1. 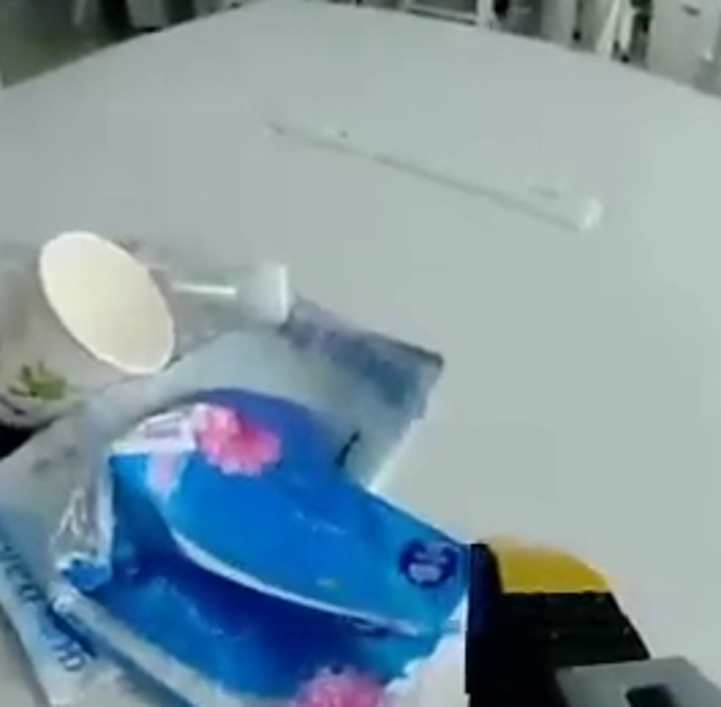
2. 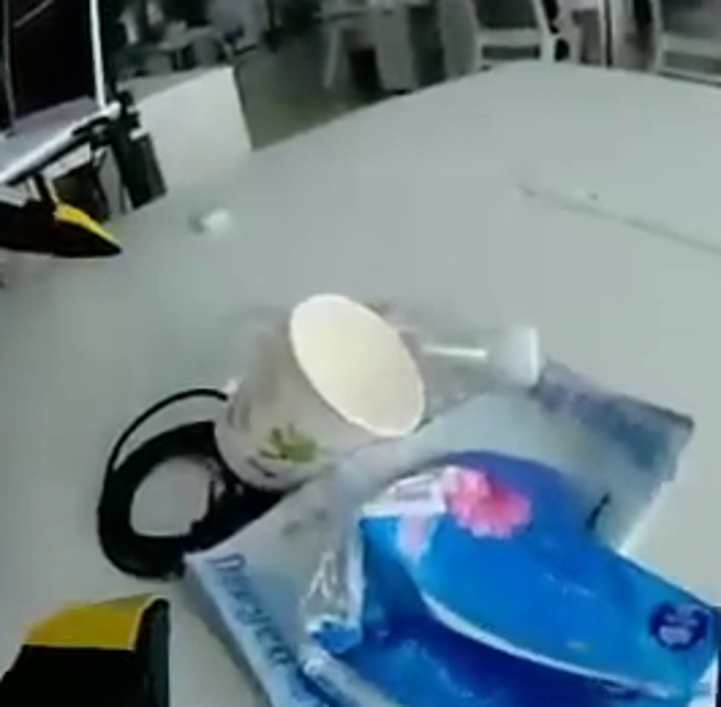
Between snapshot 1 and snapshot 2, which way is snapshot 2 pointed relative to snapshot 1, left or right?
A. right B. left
B

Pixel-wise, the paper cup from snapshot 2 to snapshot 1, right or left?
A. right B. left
B

